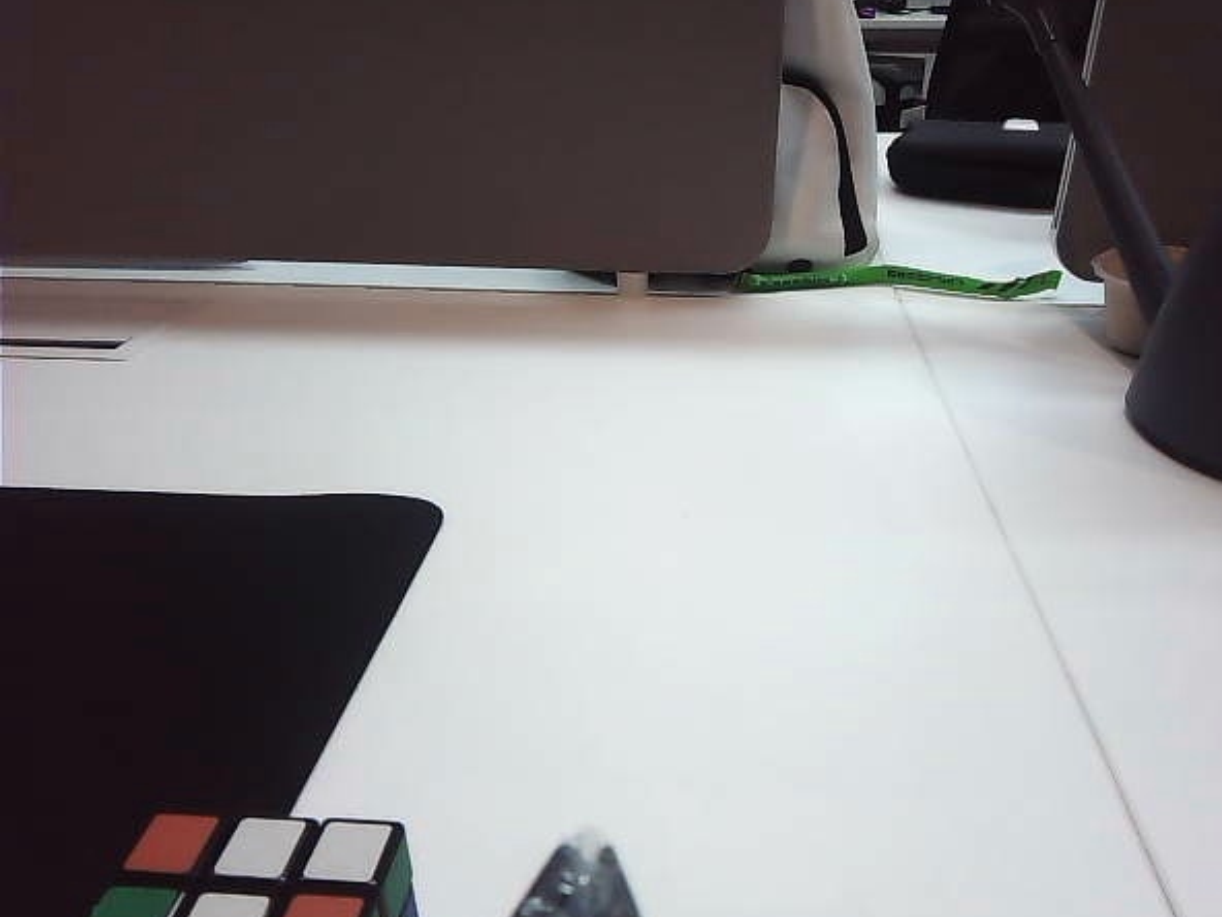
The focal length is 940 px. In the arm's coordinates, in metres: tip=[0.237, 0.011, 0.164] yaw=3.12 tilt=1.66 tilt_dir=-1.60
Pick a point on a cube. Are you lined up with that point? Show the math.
Cube: pixel (256, 915)
Spot straight below the gripper: below the image
Offset right in the image ≈ -0.076 m
Offset up in the image ≈ 0.060 m
Image right, in the arm's axes = (cos(yaw), sin(yaw)) = (cos(3.12), sin(3.12)) = (-1.000, 0.022)
Image up, in the arm's axes = (-sin(yaw), cos(yaw)) = (-0.022, -1.000)
Move = offset right × image right + offset up × image up = -0.076 × (-1.000, 0.022) + 0.060 × (-0.022, -1.000) = (0.075, -0.062) m
Goal = tip + move = (0.237, 0.011) + (0.075, -0.062) = (0.312, -0.051) m
Length of the move = √(0.075² + (-0.062)²) = 0.097 m
Lined up (within 0.02 m)? 0.097 ≥ 0.02, so no
